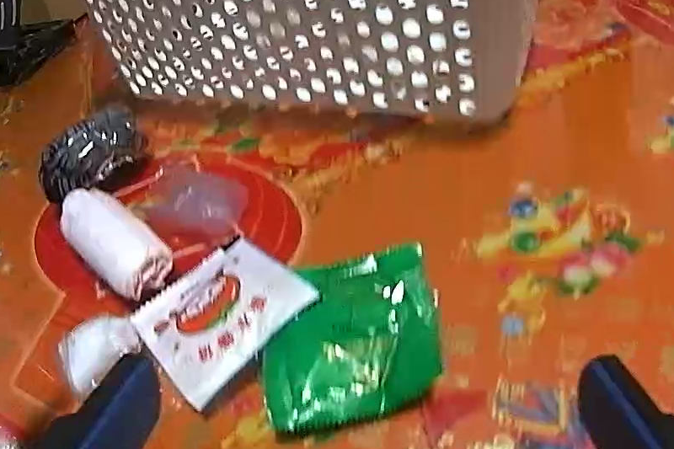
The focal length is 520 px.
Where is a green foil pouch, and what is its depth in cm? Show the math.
Location: (355, 344)
Opposite edges: (262, 363), (440, 319)
Size in the image = sqrt((440 - 262)**2 + (363 - 319)**2) = 183 px
True size ~ 6.4 cm
Distance from the camera = focal length * true size / size in the image = 520 * 6.4 / 183 = 18.2 cm
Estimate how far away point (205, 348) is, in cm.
18.3
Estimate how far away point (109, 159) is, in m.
0.264
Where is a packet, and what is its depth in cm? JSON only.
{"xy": [224, 314], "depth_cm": 19.3}
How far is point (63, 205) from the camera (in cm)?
23.0
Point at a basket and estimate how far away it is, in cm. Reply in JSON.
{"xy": [317, 2], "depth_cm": 23.0}
